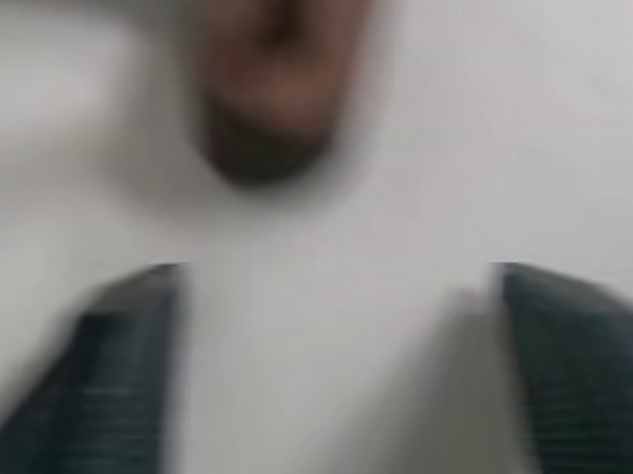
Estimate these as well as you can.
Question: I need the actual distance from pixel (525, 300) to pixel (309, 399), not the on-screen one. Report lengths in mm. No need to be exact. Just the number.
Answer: 31

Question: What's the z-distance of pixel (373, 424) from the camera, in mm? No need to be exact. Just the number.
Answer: 98

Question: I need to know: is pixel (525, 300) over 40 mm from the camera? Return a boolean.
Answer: True

